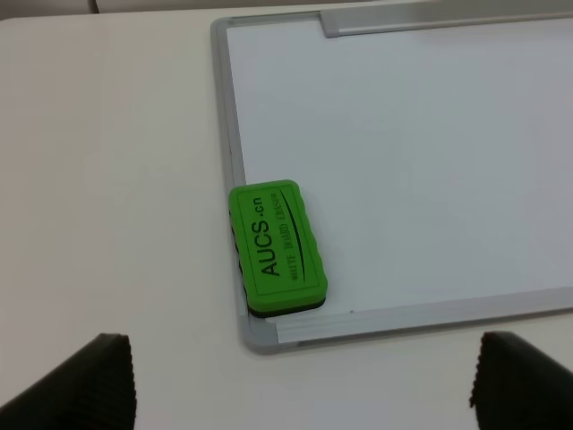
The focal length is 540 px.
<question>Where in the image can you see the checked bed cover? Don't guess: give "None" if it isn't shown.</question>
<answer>None</answer>
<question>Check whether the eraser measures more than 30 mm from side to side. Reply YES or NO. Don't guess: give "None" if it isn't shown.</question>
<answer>YES</answer>
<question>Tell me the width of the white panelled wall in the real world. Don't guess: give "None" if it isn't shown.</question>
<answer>None</answer>
